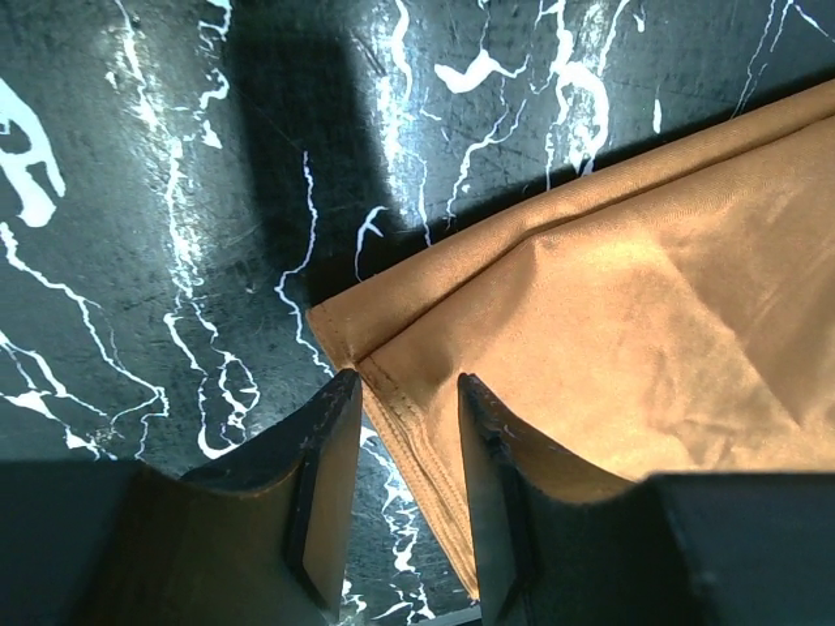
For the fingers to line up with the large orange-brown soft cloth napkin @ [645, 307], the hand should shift 87 mm right.
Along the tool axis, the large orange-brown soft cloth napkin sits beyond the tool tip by 46 mm.
